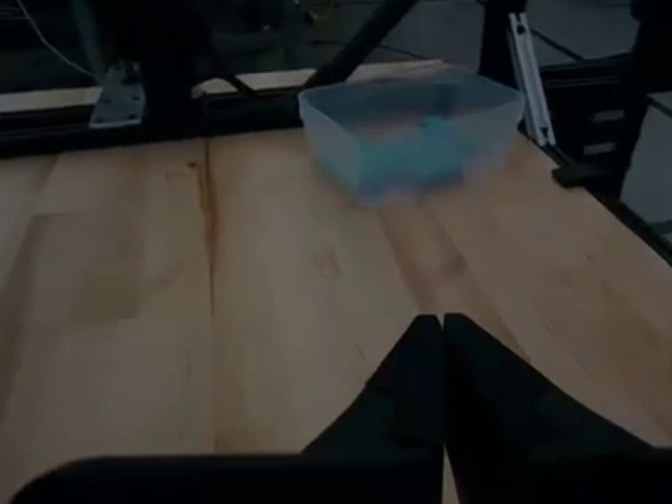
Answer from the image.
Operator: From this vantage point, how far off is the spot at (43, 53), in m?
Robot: 3.14 metres.
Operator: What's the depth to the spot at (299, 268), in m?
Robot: Looks like 0.41 metres.
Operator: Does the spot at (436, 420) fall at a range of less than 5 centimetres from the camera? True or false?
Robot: False
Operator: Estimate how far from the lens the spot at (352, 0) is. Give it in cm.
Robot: 389 centimetres.
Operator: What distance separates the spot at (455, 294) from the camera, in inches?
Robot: Looks like 15 inches.
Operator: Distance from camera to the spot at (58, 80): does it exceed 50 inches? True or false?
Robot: True
